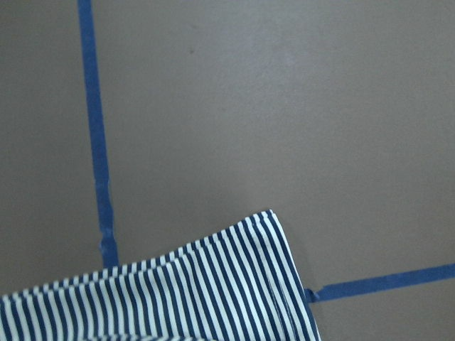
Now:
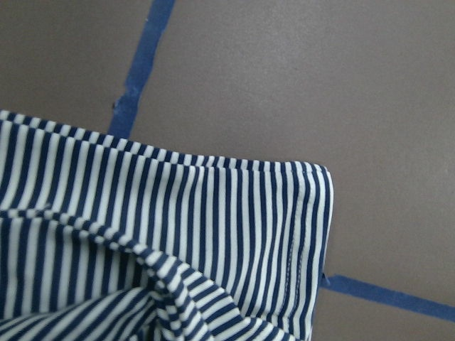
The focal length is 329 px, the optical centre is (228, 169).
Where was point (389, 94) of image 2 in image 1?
[309, 116]
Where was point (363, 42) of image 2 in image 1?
[270, 85]
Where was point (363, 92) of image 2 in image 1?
[285, 125]
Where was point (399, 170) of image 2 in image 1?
[342, 173]
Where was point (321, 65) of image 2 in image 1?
[241, 120]
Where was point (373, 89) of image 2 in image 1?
[293, 118]
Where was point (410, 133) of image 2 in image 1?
[341, 138]
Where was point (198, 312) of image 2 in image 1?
out of view
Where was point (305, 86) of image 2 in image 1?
[233, 142]
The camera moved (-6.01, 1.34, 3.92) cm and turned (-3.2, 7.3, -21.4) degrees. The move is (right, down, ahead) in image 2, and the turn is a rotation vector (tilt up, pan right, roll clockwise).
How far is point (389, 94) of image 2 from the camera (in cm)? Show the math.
In image 1: (309, 116)
Lens distortion: small
Without the rotation = (309, 116) rotated by (3.2, -7.3, 21.4) degrees = (284, 124)
Parallax in x = 284 - 389 = -105 px
Pixels from centre = 284 - 228 = 56 px
Depth = (focal length * move right - pixels from centre * move ahead) / parallax = (329 * (-6.01) - 56 * 3.92) / (-105) = (-1977.29 - 219.52) / (-105) = -2196.81 / (-105) = 20.9 cm
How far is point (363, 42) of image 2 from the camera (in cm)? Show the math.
In image 1: (270, 85)
Lens distortion: small
Without the rotation = (270, 85) rotated by (3.2, -7.3, 21.4) degrees = (260, 80)
Parallax in x = 260 - 363 = -103 px
Pixels from centre = 260 - 228 = 32 px
Depth = (focal length * move right - pixels from centre * move ahead) / parallax = (329 * (-6.01) - 32 * 3.92) / (-103) = (-1977.29 - 125.44) / (-103) = -2102.73 / (-103) = 20.4 cm
